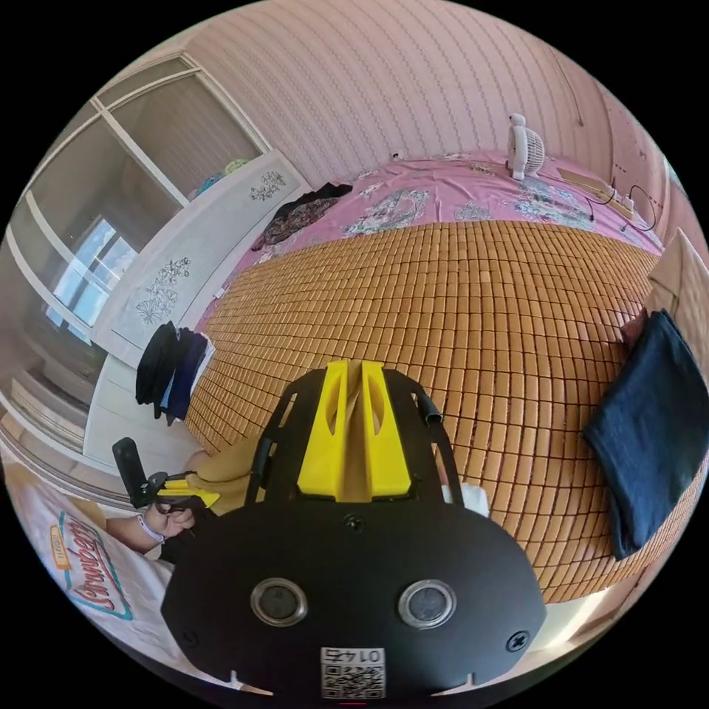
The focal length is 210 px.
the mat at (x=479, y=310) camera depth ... 30.7 centimetres.
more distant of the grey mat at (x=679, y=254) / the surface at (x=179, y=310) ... Grey mat not visible.
